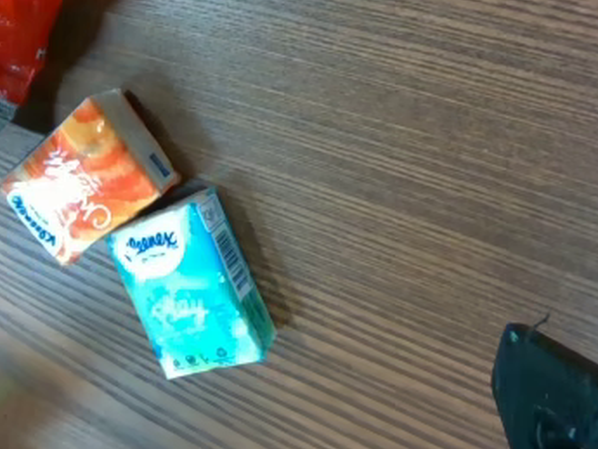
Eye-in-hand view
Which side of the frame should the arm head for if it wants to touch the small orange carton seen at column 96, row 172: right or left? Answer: left
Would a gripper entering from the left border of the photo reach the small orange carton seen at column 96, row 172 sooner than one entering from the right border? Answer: yes
